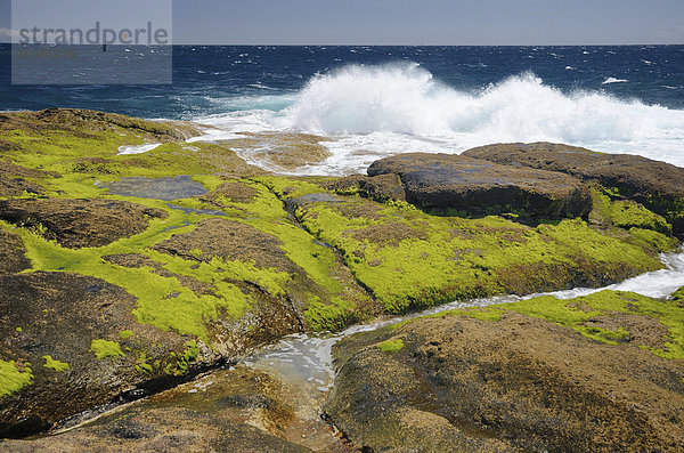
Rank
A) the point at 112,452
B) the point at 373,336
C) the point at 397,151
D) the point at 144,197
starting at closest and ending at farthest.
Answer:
1. the point at 112,452
2. the point at 373,336
3. the point at 144,197
4. the point at 397,151

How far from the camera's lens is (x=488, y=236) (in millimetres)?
12398

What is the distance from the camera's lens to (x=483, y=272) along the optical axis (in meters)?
11.1

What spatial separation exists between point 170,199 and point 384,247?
22.8 feet

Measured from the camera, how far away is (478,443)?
17.4ft

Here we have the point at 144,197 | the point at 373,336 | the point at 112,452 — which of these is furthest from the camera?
the point at 144,197

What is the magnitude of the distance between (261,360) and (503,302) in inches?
229

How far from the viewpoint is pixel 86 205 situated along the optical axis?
35.2ft

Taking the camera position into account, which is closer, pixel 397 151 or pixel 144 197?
pixel 144 197

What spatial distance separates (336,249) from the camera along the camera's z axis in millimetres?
11781

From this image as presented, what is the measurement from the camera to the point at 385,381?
22.0 ft

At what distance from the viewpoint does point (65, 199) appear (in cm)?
1124

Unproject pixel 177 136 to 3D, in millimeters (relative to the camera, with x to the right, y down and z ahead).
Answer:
(-9924, -5425, 26438)

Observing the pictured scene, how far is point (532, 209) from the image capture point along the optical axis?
13.8 m

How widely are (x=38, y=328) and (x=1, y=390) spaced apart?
1162 millimetres

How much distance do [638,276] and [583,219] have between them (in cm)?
302

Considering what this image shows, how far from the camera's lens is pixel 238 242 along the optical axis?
35.1 feet

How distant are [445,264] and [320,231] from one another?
368cm

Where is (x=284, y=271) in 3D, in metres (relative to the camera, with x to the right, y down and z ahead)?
(-1.32, 1.02, 10.05)

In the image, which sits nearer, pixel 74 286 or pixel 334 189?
pixel 74 286

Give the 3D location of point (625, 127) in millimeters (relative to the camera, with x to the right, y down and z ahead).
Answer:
(21726, -7606, 33656)

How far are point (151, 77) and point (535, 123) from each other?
227 ft

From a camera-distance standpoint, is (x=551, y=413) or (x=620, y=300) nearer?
(x=551, y=413)
